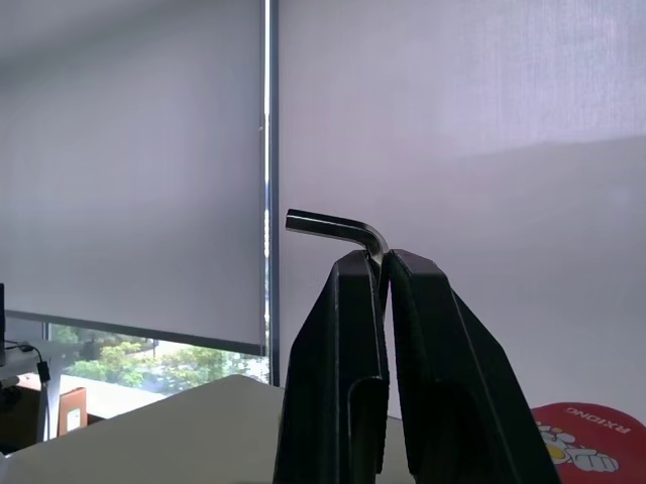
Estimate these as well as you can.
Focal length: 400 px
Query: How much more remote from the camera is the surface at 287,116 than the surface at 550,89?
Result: 22.5 cm.
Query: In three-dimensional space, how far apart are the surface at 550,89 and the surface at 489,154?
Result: 12.6 cm.
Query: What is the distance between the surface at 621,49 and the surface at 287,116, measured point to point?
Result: 55.7 cm.
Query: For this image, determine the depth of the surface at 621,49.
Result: 55.0 cm.
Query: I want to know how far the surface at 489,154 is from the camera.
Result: 65.0 cm.
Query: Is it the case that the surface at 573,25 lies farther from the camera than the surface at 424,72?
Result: Nope.
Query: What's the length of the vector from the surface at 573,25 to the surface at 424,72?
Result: 22.2 cm.
